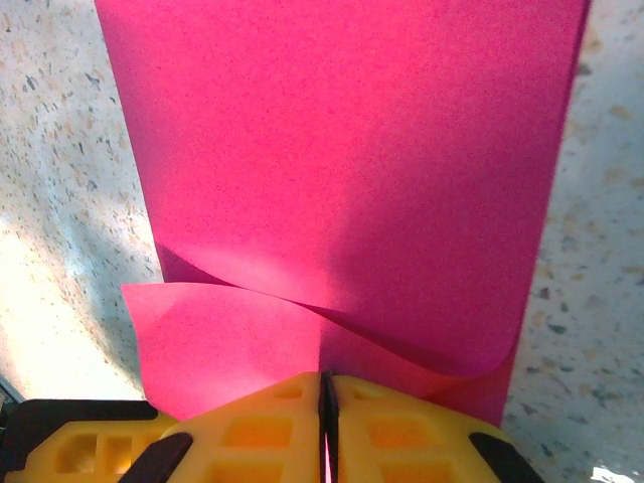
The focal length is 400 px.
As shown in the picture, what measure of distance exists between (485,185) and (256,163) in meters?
0.046

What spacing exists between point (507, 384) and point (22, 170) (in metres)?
0.186

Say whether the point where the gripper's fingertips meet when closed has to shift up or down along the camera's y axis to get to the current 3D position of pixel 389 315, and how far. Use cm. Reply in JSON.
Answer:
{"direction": "up", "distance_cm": 2.1}

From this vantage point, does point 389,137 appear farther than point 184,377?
No

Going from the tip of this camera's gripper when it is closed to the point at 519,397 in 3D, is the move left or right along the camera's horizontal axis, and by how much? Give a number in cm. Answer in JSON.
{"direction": "right", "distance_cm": 3.1}

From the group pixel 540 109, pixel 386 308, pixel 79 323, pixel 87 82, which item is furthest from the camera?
pixel 79 323

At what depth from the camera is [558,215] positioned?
0.171 ft

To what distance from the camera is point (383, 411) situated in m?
0.070

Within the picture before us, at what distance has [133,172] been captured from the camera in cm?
10.9

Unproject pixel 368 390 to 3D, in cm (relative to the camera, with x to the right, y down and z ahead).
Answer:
(0.9, 2.9, 7.9)

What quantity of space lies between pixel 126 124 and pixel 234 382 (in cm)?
7.7

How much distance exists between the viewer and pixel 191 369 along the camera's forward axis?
0.123 meters

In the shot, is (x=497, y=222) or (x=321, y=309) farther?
(x=321, y=309)

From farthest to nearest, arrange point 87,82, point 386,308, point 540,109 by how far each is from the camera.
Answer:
point 87,82, point 386,308, point 540,109

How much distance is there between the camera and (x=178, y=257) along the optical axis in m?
0.111

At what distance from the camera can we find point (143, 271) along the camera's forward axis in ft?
0.416

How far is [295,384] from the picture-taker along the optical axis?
8.1cm

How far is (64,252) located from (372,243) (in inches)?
5.79

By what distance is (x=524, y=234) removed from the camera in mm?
56

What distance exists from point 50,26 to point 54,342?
180 millimetres

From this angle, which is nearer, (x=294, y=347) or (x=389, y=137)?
(x=389, y=137)

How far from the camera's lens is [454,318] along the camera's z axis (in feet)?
0.222

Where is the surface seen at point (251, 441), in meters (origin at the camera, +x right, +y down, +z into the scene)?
(-0.013, 0.035, 0.069)

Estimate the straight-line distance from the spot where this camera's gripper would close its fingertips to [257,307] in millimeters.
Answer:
27

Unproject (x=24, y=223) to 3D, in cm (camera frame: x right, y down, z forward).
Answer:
(-13.7, -1.0, 17.9)

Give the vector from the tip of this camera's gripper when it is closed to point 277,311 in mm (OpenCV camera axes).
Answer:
(-12, -19, 1)

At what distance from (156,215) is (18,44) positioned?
0.074 m
